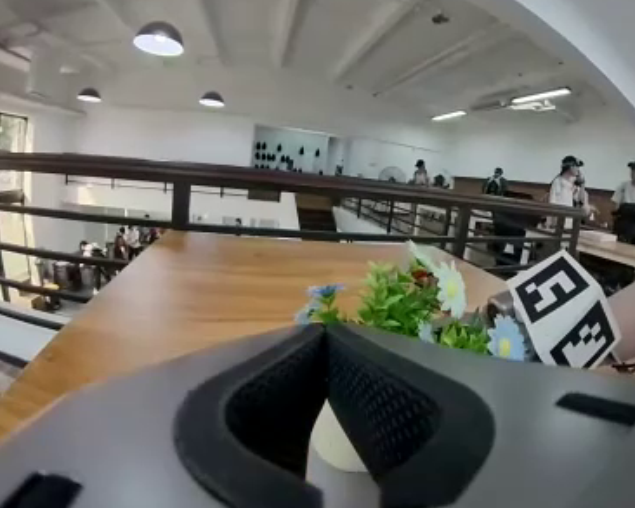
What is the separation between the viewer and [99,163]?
75.4 cm

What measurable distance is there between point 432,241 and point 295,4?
4.037 metres

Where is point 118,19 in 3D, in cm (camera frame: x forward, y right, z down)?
(263.4, -341.3, -365.9)

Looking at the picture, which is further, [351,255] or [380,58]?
[380,58]

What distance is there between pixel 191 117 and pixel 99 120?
2.301 m

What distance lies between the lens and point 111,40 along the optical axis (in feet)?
10.627

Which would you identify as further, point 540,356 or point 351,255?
point 351,255

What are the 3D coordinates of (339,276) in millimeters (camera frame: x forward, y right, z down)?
(631, 51, 55)

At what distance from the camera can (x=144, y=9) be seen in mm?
2590

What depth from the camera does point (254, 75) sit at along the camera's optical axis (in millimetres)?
4829

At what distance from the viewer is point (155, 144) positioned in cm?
505.5

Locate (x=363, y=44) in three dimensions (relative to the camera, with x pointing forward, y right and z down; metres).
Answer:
(3.582, 0.801, -3.607)

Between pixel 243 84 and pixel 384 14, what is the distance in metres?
3.376

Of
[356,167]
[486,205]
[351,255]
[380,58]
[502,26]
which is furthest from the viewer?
[356,167]

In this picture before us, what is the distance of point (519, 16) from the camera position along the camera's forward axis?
87.7 cm

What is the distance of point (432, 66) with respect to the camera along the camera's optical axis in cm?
369.3

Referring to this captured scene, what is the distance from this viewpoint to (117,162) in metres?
0.771

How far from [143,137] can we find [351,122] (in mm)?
4857

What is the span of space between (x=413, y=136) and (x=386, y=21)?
9.704ft

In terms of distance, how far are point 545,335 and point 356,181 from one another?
2.945ft

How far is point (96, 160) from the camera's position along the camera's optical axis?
75.3 cm

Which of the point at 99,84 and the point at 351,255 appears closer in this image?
the point at 351,255

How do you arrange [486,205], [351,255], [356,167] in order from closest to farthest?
[351,255] → [486,205] → [356,167]
